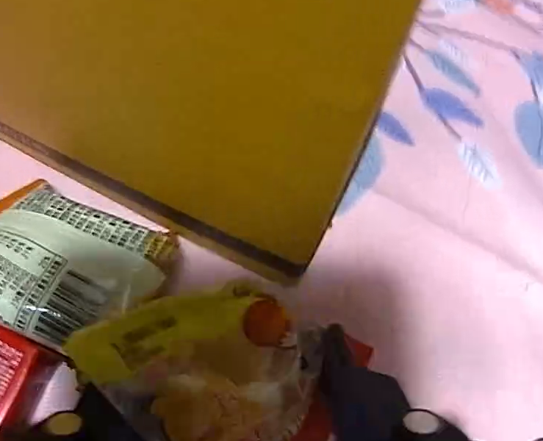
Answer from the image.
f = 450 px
Operator: How far is the point at (x=112, y=160) from me, looking through this camera?
1: 12.3 cm 2: 6.3 cm 3: 24.0 cm
Robot: 1
Operator: Which object has the greater depth, the point at (x=496, y=101) or the point at (x=427, y=252)?
1: the point at (x=427, y=252) 2: the point at (x=496, y=101)
Robot: 2
Operator: Range to the point at (x=404, y=400)?
1: 21.7 cm 2: 9.0 cm 3: 14.0 cm 4: 5.8 cm
Robot: 2
Operator: How far does the camera sit from the point at (x=486, y=420)?
1: 30.7 cm 2: 48.2 cm 3: 12.5 cm 4: 19.6 cm
Robot: 3
